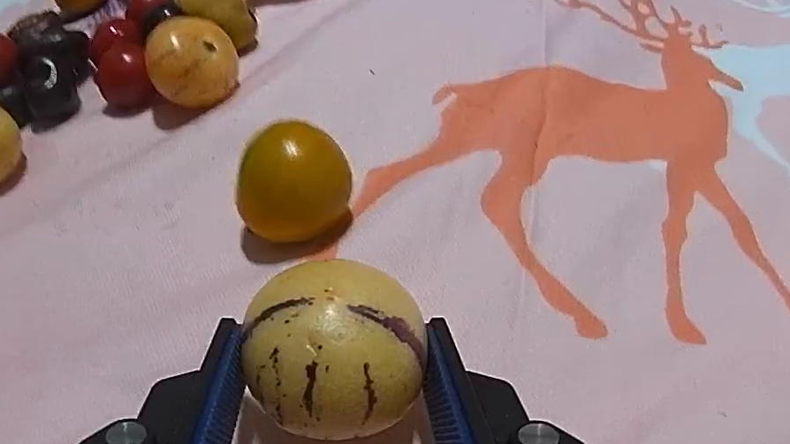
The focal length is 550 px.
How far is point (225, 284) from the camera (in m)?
0.167
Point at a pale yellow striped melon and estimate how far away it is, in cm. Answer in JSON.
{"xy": [332, 361], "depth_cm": 10.1}
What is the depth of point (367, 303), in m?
0.108
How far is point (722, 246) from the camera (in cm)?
15.5
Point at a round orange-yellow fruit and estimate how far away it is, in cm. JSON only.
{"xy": [295, 179], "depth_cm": 16.0}
